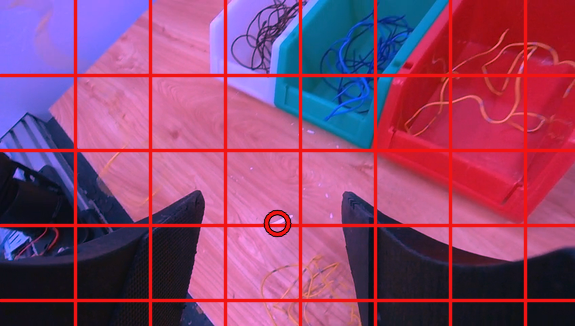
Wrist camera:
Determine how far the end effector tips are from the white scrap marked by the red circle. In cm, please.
about 15.0 cm
